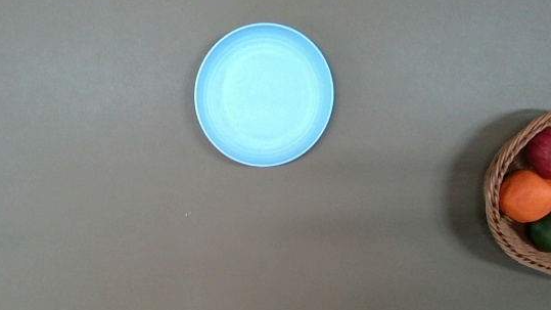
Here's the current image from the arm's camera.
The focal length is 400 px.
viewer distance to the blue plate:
58.2 cm.
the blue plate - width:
19.9 cm.
